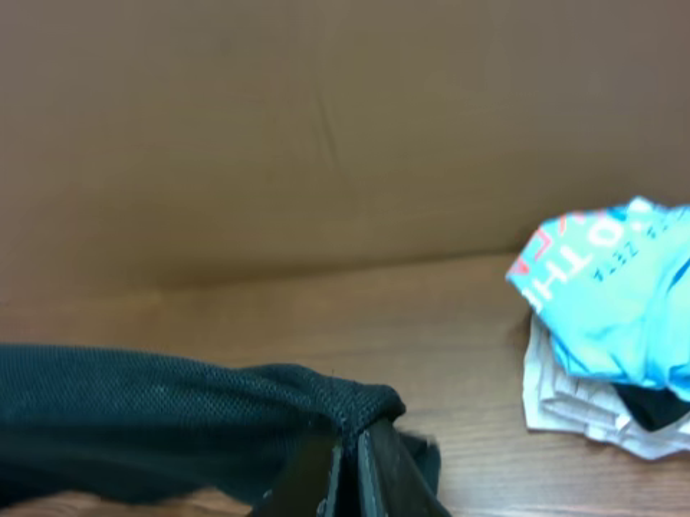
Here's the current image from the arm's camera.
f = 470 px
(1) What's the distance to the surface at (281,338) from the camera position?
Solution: ~76.1 centimeters.
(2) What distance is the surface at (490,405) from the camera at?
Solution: ~60.1 centimeters.
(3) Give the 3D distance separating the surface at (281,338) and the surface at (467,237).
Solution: ~34.1 centimeters.
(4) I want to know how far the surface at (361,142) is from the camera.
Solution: ~60.3 centimeters.
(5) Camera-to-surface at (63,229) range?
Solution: ~77.3 centimeters.
